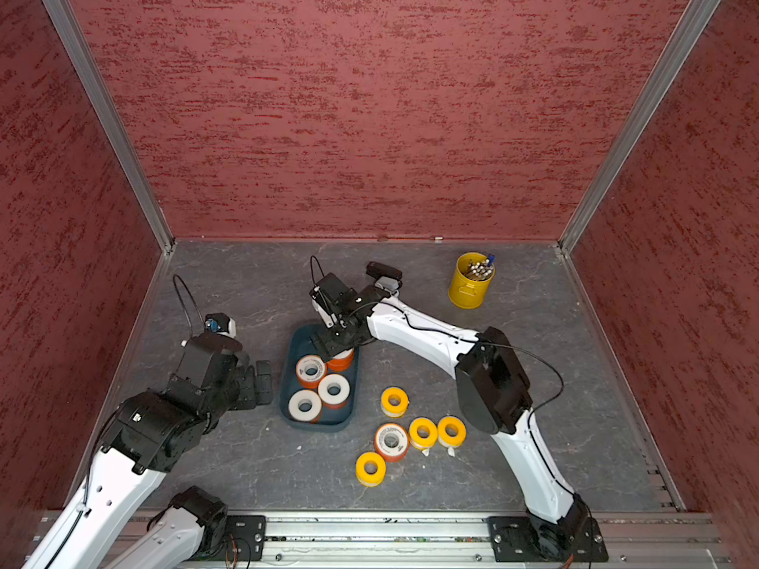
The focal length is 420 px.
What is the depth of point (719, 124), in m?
0.763
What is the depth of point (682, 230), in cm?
85.0
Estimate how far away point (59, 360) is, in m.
0.807
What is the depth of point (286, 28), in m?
0.818
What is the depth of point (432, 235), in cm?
125.8
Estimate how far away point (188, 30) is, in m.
0.825
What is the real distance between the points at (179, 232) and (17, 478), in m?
0.723
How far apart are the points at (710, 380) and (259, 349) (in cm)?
91.9
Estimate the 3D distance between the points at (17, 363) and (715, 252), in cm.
125.3
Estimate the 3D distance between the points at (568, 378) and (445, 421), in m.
0.323
